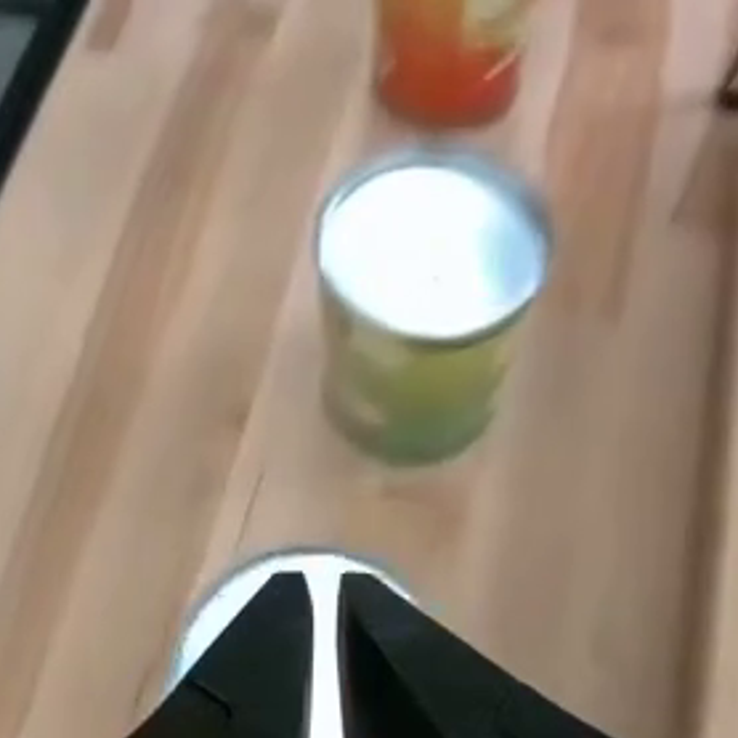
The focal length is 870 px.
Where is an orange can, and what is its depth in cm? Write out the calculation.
Position in the image: (452, 102)
Endpoints: (378, 63), (518, 63)
Apparent span = 518 − 378 = 140 px
Physical span ≈ 5.7 cm
Depth = focal length × physical span / apparent span = 870 × 5.7 / 140 = 35.4 cm
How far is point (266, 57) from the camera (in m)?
0.402
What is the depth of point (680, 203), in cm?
35.3
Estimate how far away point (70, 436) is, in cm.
34.1
